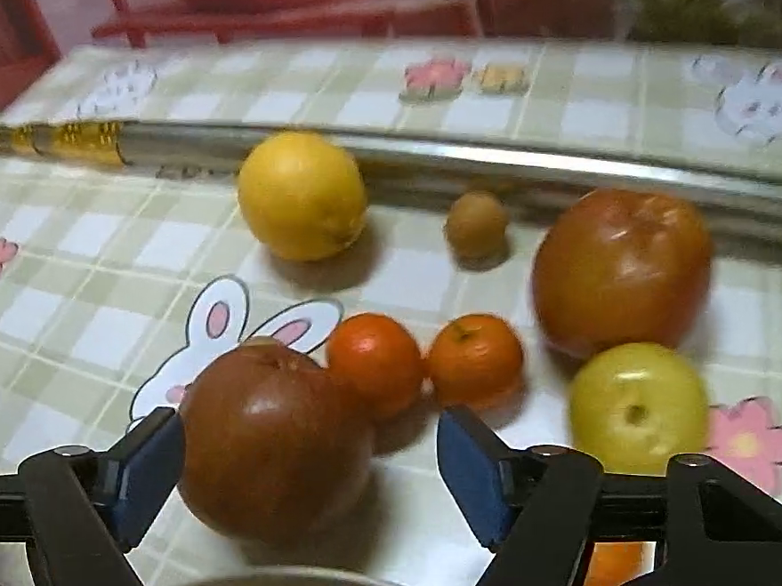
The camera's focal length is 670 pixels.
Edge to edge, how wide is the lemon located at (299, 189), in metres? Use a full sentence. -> The physical width of the lemon located at (299, 189) comes out to 0.05 m.
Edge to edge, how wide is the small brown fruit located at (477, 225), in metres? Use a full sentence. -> The physical width of the small brown fruit located at (477, 225) comes out to 0.03 m.
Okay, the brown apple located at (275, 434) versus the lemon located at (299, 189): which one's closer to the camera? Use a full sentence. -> Between the lemon located at (299, 189) and the brown apple located at (275, 434), the nearer to the camera turns out to be the brown apple.
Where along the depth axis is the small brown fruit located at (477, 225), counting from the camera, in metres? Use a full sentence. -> Looking through the camera, the small brown fruit located at (477, 225) is about 0.27 m away.
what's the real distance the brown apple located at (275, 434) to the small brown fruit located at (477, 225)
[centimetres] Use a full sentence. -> The straight-line distance between the brown apple located at (275, 434) and the small brown fruit located at (477, 225) is 13 cm.
